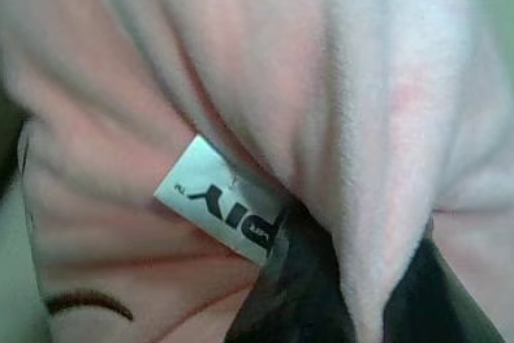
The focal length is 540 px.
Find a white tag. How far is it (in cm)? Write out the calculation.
Pixel: (202, 187)
Opposite edges: (207, 231), (242, 177)
Size in pixels = √((242 − 207)² + (231 − 177)²) = 64 px
Real size ≈ 1.3 cm
Depth = focal length × real size ÷ size in pixels = 540 × 1.3 ÷ 64 = 11.0 cm
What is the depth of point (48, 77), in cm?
11.7
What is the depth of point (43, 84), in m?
0.12
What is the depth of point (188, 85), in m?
0.10
